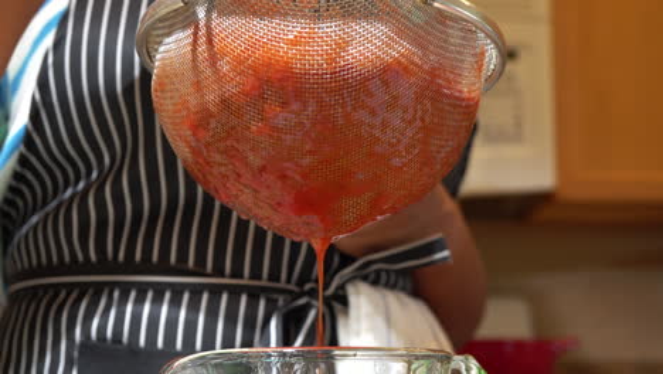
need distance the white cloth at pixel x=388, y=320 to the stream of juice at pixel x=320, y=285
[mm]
About 111mm
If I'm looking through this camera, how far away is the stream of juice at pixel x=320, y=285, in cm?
About 72.4cm
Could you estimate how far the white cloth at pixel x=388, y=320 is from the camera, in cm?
About 82.1cm
